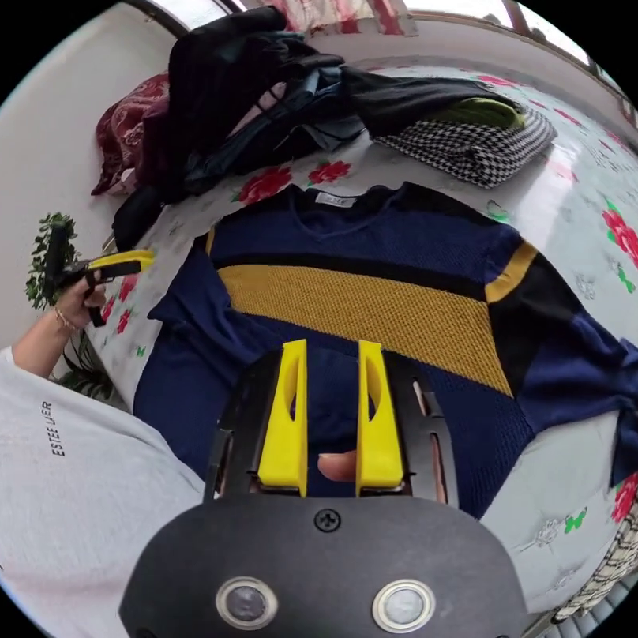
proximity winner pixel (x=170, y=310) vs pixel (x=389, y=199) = Pixel (x=389, y=199).
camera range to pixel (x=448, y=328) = 27.1 centimeters.
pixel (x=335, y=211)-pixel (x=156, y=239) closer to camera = Pixel (x=335, y=211).
